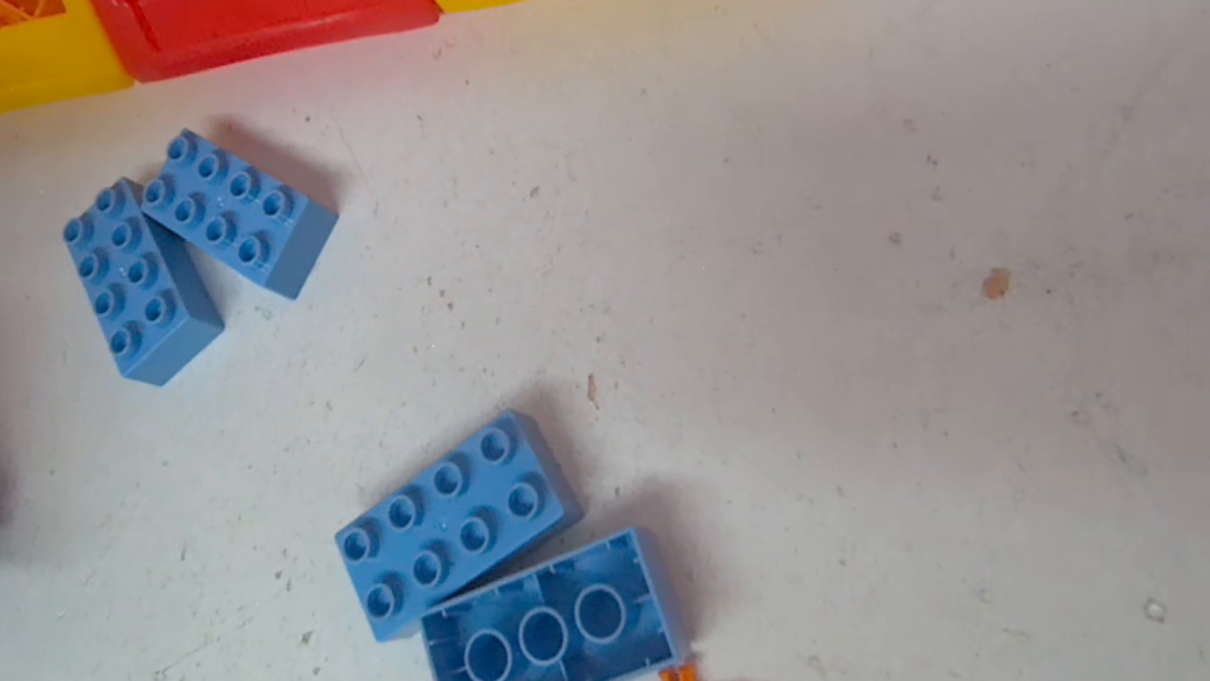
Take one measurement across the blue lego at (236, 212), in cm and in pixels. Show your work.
Actual size ≈ 3.2 cm
Opposite edges: (211, 257), (261, 170)
Size in the image = sqrt((261 - 211)^2 + (257 - 170)^2) = 100 px
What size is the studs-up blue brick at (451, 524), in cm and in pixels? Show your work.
Actual size ≈ 6.7 cm
Opposite edges: (356, 588), (554, 457)
Size in the image = sqrt((554 - 356)^2 + (588 - 457)^2) = 237 px
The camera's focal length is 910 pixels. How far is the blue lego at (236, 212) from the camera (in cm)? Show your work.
Distance = focal length * actual size / size in the image = 910 * 3.2 / 100 = 29.1 cm
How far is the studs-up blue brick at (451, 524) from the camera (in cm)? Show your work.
Distance = focal length * actual size / size in the image = 910 * 6.7 / 237 = 25.7 cm
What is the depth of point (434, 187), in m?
0.309
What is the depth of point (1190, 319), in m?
0.225
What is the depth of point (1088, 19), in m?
0.252
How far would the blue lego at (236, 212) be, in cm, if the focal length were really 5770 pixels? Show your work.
Distance = focal length * actual size / size in the image = 5770 * 3.2 / 100 = 184.6 cm
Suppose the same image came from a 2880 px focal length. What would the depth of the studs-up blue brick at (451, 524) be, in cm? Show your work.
Distance = focal length * actual size / size in the image = 2880 * 6.7 / 237 = 81.4 cm
